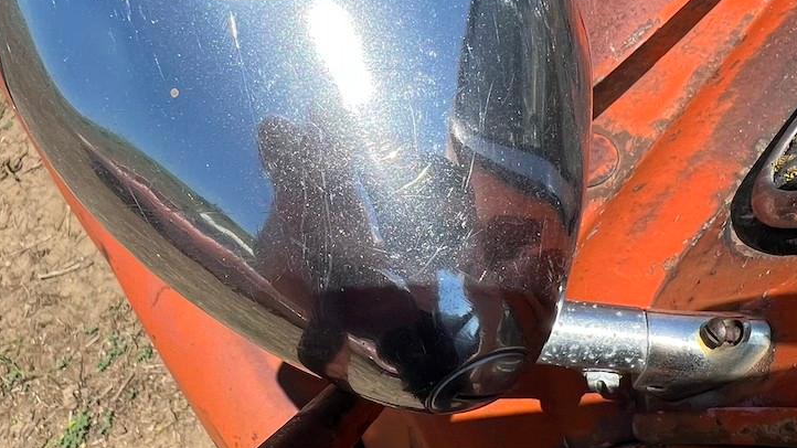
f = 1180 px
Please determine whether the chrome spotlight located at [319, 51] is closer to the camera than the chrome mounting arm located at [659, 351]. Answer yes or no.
yes
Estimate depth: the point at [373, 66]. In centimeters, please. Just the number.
26.2
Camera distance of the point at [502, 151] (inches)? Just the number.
10.7
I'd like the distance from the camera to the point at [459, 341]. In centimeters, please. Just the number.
27.3
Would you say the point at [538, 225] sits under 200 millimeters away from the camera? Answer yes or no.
no
